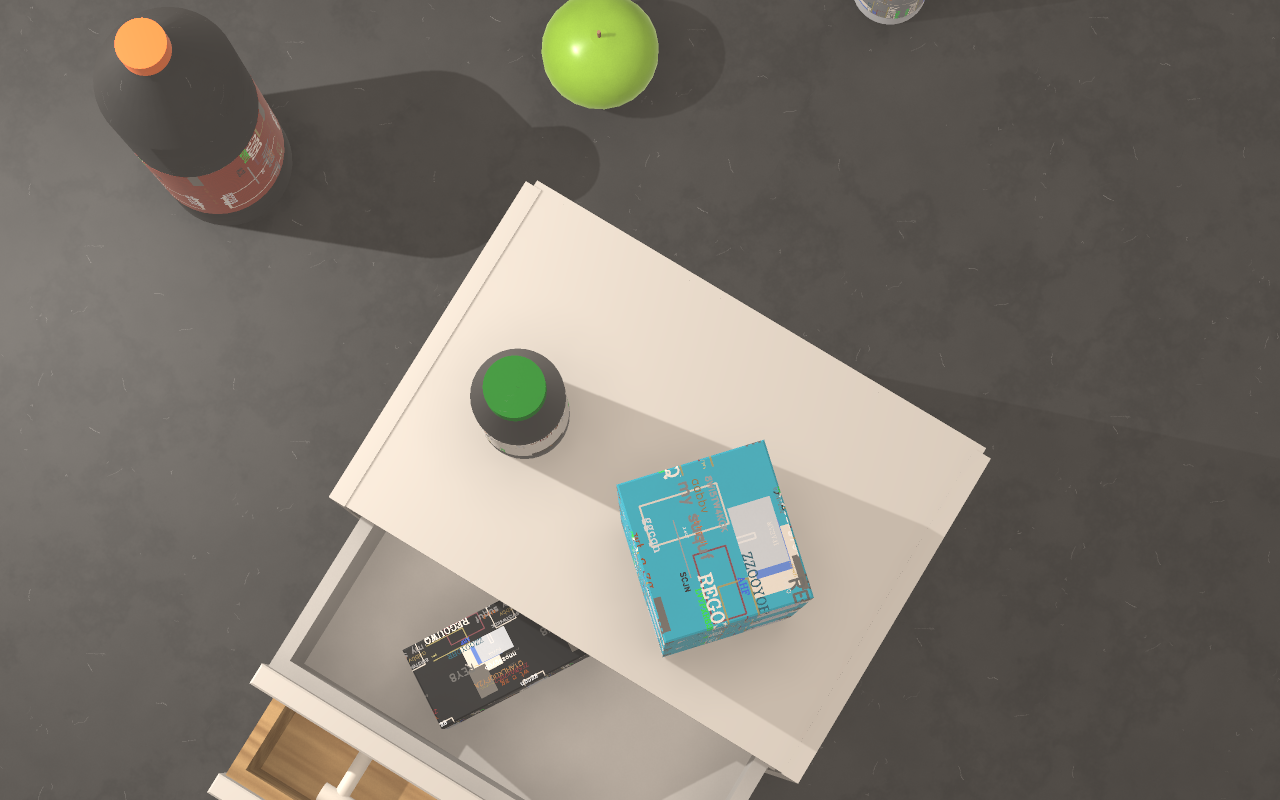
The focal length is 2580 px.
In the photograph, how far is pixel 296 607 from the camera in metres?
1.74

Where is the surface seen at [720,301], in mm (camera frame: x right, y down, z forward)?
(42, -51, 1338)

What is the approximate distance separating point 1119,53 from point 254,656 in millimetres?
723

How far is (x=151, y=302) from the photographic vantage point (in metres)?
1.77

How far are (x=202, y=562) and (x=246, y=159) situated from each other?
0.938 ft

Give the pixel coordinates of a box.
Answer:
[713,548]

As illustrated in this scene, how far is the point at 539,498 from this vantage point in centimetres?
132.5

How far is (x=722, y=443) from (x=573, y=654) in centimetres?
13.6

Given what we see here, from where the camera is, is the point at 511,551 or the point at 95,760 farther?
the point at 95,760

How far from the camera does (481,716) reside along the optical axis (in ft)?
4.56

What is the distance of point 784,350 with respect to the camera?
4.379ft

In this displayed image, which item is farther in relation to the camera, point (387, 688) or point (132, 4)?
point (132, 4)

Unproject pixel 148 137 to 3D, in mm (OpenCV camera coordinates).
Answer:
(-293, -156, 1538)

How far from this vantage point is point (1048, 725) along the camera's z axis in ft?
5.68

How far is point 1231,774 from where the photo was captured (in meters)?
1.73

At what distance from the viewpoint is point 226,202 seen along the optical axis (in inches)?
67.18

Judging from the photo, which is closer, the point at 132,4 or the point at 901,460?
the point at 901,460

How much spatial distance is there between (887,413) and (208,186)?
537 millimetres
